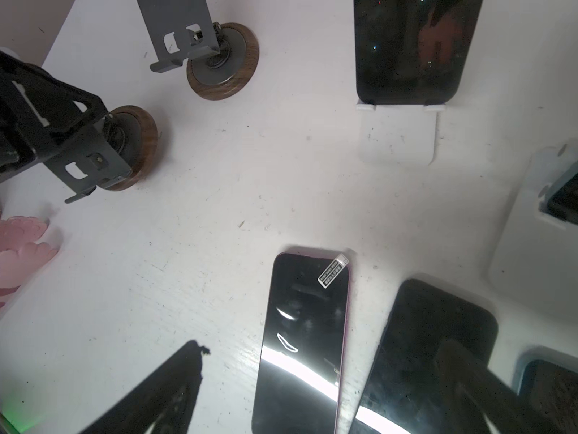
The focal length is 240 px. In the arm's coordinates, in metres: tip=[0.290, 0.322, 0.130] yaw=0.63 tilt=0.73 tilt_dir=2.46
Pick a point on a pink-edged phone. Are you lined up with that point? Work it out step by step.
Pink-edged phone: pixel (303, 337)
Spot straight below the gripper: (354, 312)
Offset right in the picture ≈ -0.044 m
Offset up in the picture ≈ -0.019 m
Picture right, in the arm's axes = (cos(yaw), sin(yaw)) = (cos(0.63), sin(0.63)) = (0.808, 0.589)
Picture up, in the arm's axes = (-sin(yaw), cos(yaw)) = (-0.589, 0.808)
Move = offset right × picture right + offset up × picture up = -0.044 × (0.808, 0.589) + (-0.019) × (-0.589, 0.808) = (-0.024, -0.041) m
Goal = tip + move = (0.290, 0.322) + (-0.024, -0.041) = (0.266, 0.281) m
Distance to move = √((-0.024)² + (-0.041)²) = 0.048 m
Lined up (within 0.02 m)? 0.048 ≥ 0.02, so no
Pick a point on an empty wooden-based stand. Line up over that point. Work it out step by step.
Empty wooden-based stand: pixel (135, 145)
Spot straight below the gripper: (354, 312)
Offset right in the picture ≈ -0.224 m
Offset up in the picture ≈ 0.154 m
Picture right, in the arm's axes = (cos(yaw), sin(yaw)) = (cos(0.63), sin(0.63)) = (0.808, 0.589)
Picture up, in the arm's axes = (-sin(yaw), cos(yaw)) = (-0.589, 0.808)
Move = offset right × picture right + offset up × picture up = -0.224 × (0.808, 0.589) + 0.154 × (-0.589, 0.808) = (-0.272, -0.008) m
Goal = tip + move = (0.290, 0.322) + (-0.272, -0.008) = (0.018, 0.314) m
Distance to move = √((-0.272)² + (-0.008)²) = 0.272 m
Already lined up (within 0.02 m)? 0.272 ≥ 0.02, so no
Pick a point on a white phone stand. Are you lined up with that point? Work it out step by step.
White phone stand: pixel (397, 131)
Spot straight below the gripper: (354, 312)
Offset right in the picture ≈ 0.044 m
Offset up in the picture ≈ 0.149 m
Picture right, in the arm's axes = (cos(yaw), sin(yaw)) = (cos(0.63), sin(0.63)) = (0.808, 0.589)
Picture up, in the arm's axes = (-sin(yaw), cos(yaw)) = (-0.589, 0.808)
Move = offset right × picture right + offset up × picture up = 0.044 × (0.808, 0.589) + 0.149 × (-0.589, 0.808) = (-0.052, 0.146) m
Goal = tip + move = (0.290, 0.322) + (-0.052, 0.146) = (0.238, 0.468) m
Distance to move = √((-0.052)² + 0.146²) = 0.155 m
Lined up (within 0.02 m)? 0.155 ≥ 0.02, so no
